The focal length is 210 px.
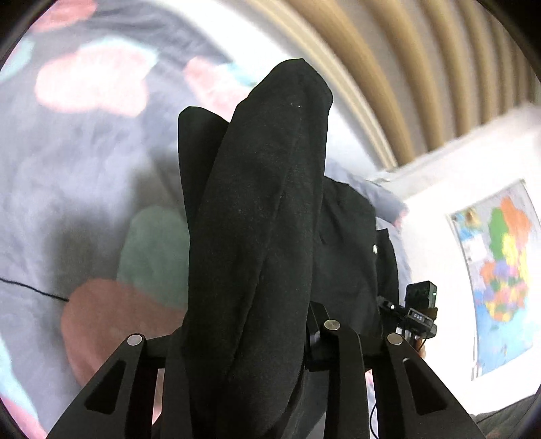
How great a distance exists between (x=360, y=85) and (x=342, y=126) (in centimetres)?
20.2

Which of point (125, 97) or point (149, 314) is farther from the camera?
point (125, 97)

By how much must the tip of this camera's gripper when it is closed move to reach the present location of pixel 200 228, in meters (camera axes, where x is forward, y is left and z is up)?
(-0.048, 0.027, 0.036)

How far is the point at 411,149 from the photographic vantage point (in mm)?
741

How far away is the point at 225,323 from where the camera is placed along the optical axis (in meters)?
0.067

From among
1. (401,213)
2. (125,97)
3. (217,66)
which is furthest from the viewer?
(401,213)

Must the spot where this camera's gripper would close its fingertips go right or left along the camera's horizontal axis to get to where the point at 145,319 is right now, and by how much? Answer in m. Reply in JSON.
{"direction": "left", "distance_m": 0.113}

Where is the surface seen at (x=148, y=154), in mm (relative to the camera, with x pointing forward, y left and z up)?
(228, 152, 99)

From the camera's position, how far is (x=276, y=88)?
0.376ft

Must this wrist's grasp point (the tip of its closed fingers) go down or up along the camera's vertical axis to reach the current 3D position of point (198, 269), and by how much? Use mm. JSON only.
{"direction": "up", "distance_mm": 20}

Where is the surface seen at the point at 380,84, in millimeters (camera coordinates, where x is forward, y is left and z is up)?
(501, -388, 496)

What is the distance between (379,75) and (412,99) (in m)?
0.182

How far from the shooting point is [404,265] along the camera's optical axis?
678mm

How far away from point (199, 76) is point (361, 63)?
19.41 inches

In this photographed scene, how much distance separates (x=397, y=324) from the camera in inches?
12.08

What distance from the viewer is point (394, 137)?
0.702m

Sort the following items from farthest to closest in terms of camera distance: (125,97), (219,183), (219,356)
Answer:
(125,97) → (219,183) → (219,356)

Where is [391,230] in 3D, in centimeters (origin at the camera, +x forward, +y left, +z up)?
(74.8, -51.4, 0.3)

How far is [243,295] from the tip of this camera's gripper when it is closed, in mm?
62

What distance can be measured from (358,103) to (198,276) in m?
0.765

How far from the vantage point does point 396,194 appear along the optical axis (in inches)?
31.73

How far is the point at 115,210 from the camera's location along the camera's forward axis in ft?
0.591

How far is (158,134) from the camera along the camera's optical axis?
245 millimetres

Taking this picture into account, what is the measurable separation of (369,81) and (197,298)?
2.520 ft

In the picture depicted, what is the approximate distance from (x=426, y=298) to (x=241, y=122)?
42.8cm

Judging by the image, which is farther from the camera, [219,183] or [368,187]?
[368,187]

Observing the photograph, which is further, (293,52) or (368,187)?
(368,187)
